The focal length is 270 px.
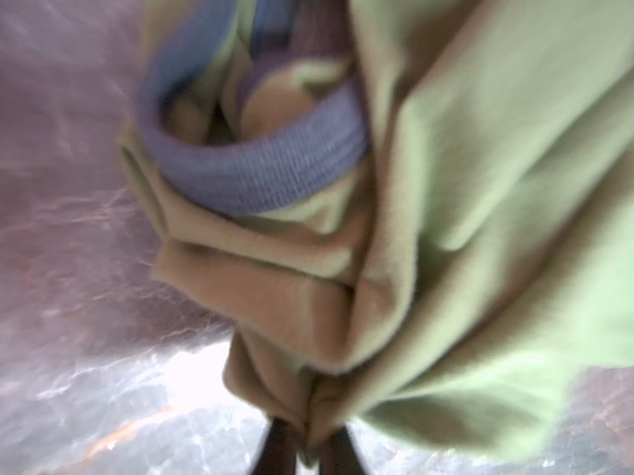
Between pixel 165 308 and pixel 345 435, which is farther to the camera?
pixel 165 308

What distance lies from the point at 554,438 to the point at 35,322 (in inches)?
13.52

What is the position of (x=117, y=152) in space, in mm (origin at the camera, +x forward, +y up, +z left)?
(98, 30, 76)

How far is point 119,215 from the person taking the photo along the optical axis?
10.2cm

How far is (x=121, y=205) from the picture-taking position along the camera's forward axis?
0.10m

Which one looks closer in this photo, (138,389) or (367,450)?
(138,389)

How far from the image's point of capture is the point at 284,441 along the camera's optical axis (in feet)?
0.21

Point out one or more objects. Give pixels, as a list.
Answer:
- navy-trimmed armhole [259,176]

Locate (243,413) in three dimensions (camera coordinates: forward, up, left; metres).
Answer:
(0.131, -0.082, 0.037)

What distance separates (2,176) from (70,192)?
0.02 m

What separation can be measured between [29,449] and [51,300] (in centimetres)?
6.0

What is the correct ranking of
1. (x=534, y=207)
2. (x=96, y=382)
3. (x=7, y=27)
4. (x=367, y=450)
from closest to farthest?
1. (x=534, y=207)
2. (x=7, y=27)
3. (x=96, y=382)
4. (x=367, y=450)

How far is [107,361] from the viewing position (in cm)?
10.8

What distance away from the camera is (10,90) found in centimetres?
8.6

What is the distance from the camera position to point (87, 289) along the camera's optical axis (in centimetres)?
10.2

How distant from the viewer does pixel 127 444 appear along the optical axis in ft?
0.38

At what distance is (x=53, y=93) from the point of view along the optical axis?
0.09 meters

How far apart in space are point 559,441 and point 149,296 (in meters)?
0.32
